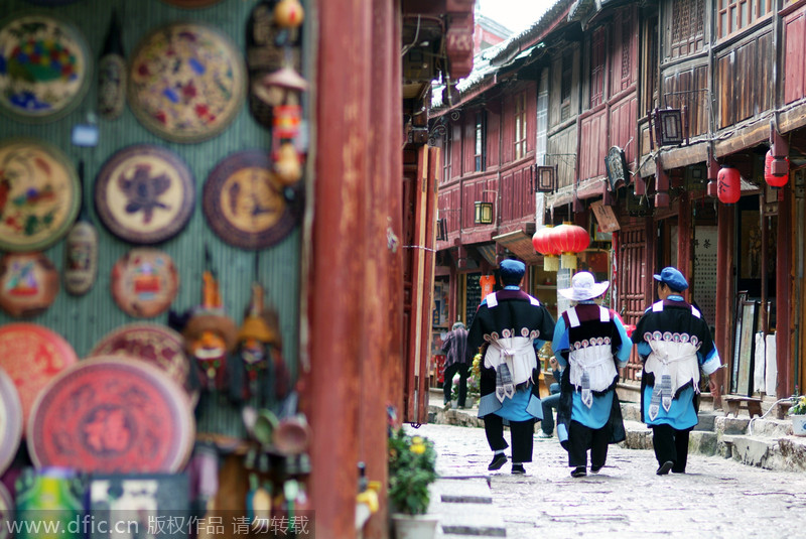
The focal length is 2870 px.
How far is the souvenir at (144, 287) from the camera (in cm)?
830.0
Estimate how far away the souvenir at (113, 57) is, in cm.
827.0
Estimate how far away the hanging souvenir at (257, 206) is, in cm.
830.0
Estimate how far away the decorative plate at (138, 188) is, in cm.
827.0
